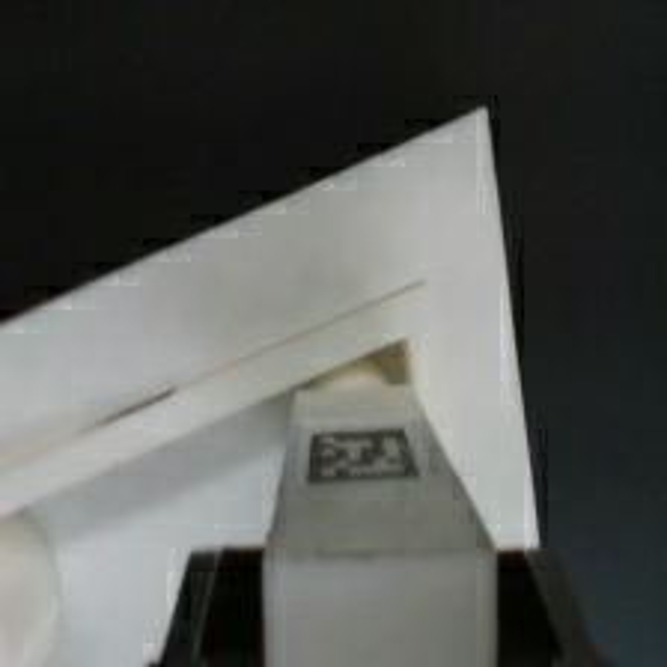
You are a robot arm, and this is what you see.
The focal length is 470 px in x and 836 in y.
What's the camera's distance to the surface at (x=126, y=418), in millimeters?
The surface at (x=126, y=418) sits about 124 mm away.

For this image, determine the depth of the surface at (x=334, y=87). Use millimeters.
Close to 146 mm.

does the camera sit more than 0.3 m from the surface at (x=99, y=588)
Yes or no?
No

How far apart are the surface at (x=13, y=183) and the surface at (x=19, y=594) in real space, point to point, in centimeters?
About 7.1 cm, straight-line.

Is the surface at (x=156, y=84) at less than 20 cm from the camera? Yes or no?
Yes

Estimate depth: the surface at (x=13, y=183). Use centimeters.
I'd estimate 14.9 cm.

